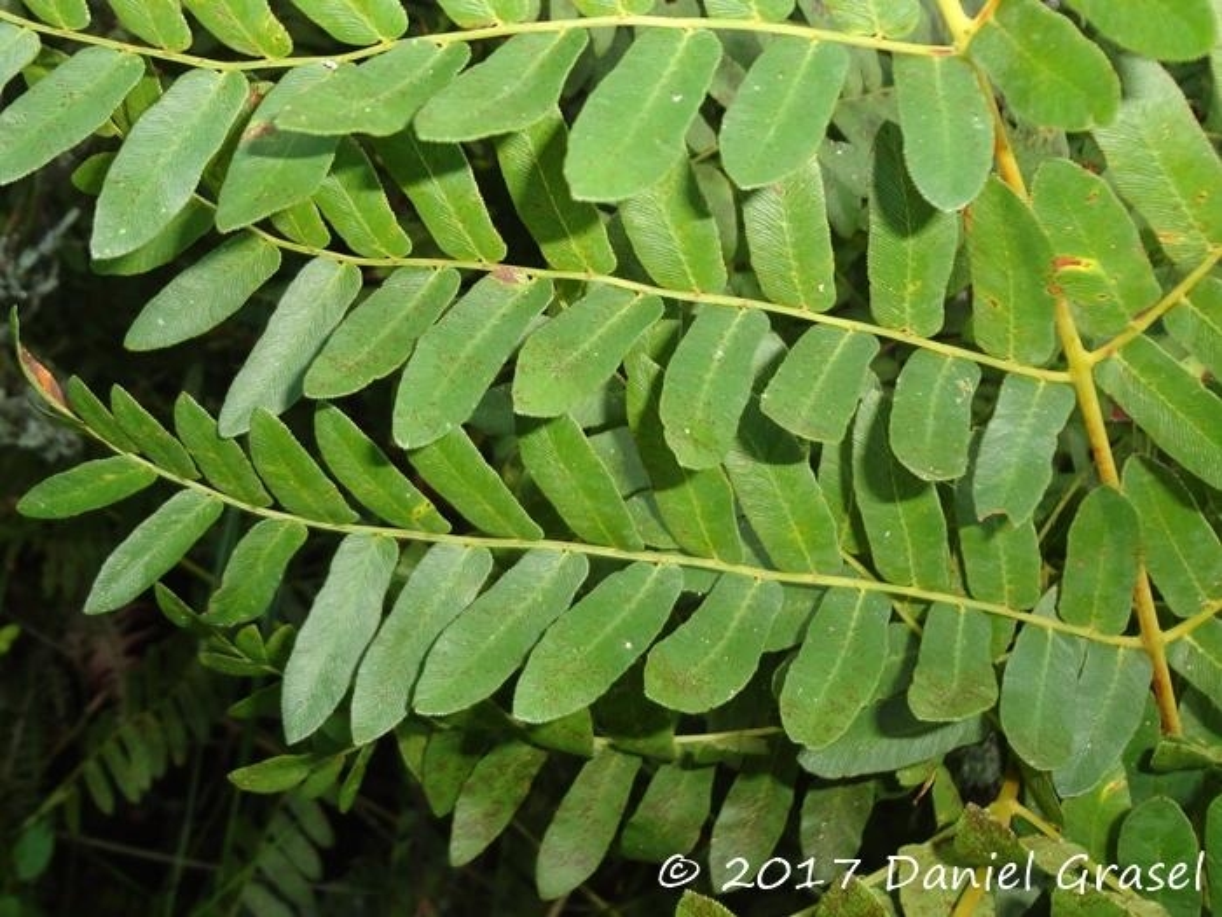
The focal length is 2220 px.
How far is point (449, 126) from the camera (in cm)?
40.1
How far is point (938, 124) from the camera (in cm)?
41.2
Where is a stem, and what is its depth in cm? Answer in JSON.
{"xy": [631, 554], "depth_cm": 47.3}
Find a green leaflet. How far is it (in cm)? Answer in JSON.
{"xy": [906, 247], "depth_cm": 44.8}
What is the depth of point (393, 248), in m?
0.462
